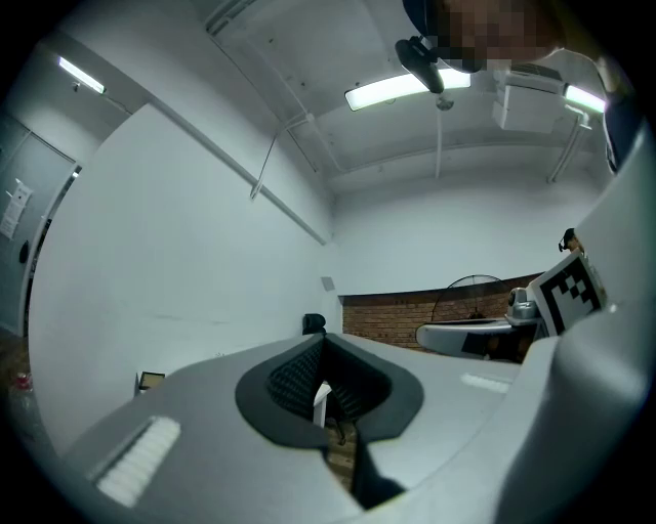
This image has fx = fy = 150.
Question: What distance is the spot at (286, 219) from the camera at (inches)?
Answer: About 60.0 in from the camera.

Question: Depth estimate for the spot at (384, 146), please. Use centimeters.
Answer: The spot at (384, 146) sits about 185.2 cm away.

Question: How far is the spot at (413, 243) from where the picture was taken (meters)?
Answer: Roughly 1.831 m from the viewpoint.

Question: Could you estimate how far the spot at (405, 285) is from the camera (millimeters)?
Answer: Roughly 1727 mm.

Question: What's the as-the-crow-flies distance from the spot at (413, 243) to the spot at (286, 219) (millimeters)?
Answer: The distance is about 1577 mm.

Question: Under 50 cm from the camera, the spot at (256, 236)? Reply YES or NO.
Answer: NO

